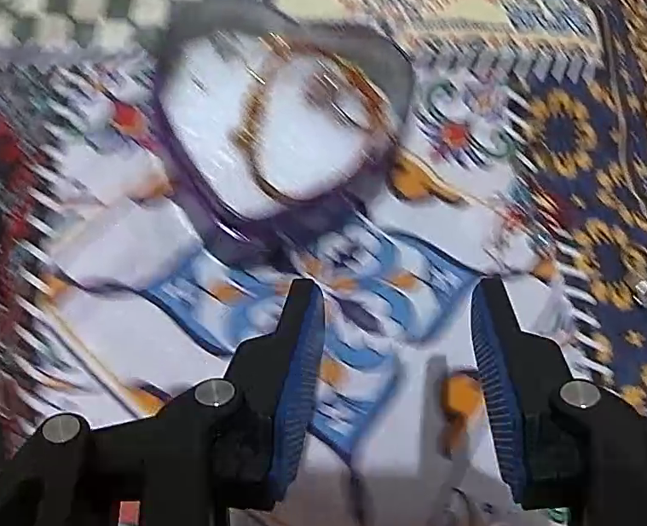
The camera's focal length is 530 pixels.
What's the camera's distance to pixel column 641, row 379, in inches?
Close to 6.8 in.
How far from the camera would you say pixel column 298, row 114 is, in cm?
Roughly 18.0 cm.
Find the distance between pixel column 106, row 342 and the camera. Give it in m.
Pixel column 106, row 342 sits about 0.155 m away.
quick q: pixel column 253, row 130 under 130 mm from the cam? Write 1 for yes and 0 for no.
0
